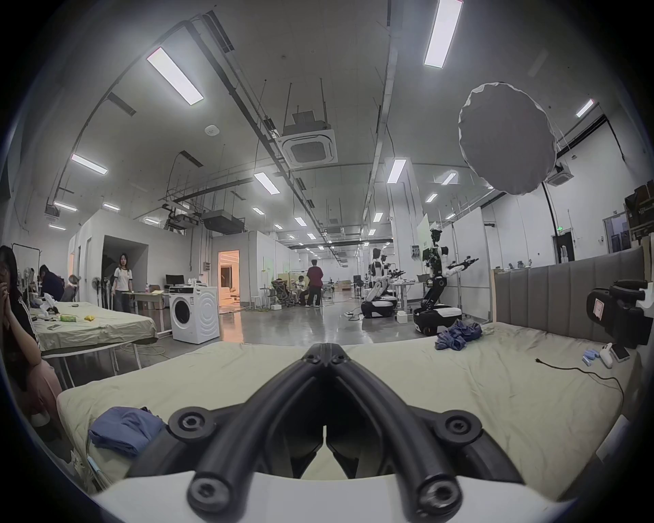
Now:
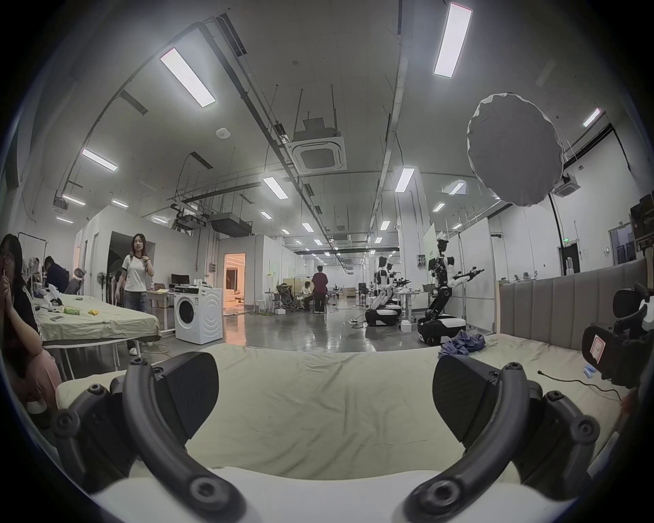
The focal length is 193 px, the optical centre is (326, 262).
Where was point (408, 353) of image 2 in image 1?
[405, 344]
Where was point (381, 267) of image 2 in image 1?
[375, 258]
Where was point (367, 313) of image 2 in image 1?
[363, 305]
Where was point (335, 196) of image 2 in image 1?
[326, 190]
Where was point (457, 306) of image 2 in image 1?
[452, 296]
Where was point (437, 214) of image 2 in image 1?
[430, 204]
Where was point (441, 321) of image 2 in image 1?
[437, 311]
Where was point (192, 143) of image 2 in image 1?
[182, 142]
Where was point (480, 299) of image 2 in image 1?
[475, 288]
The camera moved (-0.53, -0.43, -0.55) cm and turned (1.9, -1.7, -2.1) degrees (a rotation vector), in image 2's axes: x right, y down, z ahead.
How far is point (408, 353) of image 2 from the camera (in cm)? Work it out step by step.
Match in image 1: (405, 344)
Lens distortion: too large to triangulate
Estimated depth ≈ 96.6 cm
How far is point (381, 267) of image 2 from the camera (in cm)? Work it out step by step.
Match in image 1: (375, 258)
Lens distortion: small
Corrected for the turn = (375, 258) rotated by (-1.9, 1.7, 2.1) degrees = (381, 266)
Disparity in y = 266 - 267 = -1 px, too small to triangulate
Estimated depth ≈ 447.8 cm
